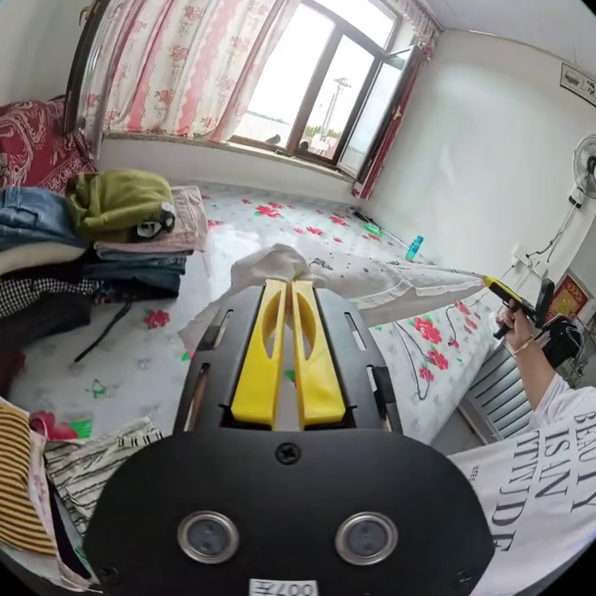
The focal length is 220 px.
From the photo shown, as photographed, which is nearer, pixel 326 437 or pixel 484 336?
pixel 326 437

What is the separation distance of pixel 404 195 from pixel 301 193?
102.3 centimetres

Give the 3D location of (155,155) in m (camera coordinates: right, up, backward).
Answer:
(-0.992, 0.973, -1.172)

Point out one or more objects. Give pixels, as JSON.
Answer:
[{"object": "white short sleeve shirt", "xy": [394, 282]}]

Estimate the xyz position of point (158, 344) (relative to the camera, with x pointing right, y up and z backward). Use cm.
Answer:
(-38.2, -13.5, -54.5)

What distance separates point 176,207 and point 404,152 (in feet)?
7.211

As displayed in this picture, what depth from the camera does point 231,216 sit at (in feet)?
4.206

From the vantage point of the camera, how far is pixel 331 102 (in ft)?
5.323

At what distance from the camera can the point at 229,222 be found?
3.967 ft

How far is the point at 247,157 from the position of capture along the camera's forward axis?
1489 millimetres

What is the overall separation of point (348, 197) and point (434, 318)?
1.581m

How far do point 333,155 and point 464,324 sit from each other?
1.992 meters

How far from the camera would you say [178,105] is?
1040mm

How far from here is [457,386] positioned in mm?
822

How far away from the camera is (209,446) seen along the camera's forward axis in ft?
0.160

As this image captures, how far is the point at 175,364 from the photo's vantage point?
20.74 inches

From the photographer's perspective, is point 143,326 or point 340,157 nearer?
point 143,326

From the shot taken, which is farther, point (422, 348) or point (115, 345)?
point (422, 348)
